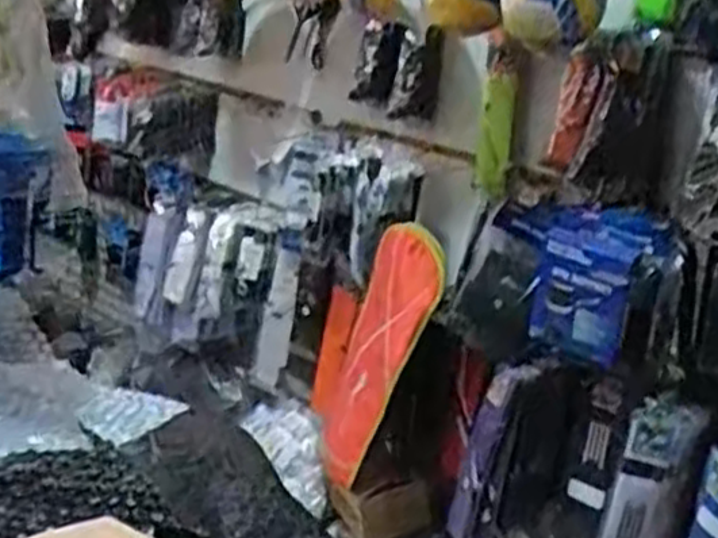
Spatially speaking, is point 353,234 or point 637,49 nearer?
point 637,49

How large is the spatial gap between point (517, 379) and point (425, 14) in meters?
0.787

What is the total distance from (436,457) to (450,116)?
31.77 inches

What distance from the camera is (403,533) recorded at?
7.187 ft

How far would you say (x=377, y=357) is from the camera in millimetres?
2118

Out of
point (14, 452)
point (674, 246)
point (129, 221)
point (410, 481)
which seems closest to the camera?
point (14, 452)

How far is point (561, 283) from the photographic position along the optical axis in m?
1.788

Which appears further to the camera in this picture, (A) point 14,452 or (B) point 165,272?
(B) point 165,272

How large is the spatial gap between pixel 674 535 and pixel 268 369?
1.188m

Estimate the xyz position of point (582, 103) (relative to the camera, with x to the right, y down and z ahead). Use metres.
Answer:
(0.458, -0.340, 1.979)

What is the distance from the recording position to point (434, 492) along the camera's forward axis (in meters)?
2.152

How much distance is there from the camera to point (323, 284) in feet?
7.712

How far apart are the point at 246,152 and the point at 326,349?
0.723 meters

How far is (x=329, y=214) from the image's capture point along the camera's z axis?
2.259 m

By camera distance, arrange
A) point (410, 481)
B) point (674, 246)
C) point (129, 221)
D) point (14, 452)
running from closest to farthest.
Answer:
point (14, 452) → point (674, 246) → point (410, 481) → point (129, 221)

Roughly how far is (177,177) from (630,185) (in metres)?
1.286

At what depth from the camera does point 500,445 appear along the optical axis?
194.4cm

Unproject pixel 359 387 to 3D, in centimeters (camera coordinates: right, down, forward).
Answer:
(0.0, 27.0, 220.9)

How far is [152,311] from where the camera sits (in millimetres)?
2758

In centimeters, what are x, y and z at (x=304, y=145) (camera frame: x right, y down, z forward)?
(-13.8, -31.6, 246.5)

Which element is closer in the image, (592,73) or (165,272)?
(592,73)

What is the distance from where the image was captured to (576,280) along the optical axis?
1.784 m

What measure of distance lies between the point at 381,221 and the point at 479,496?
63.8 centimetres
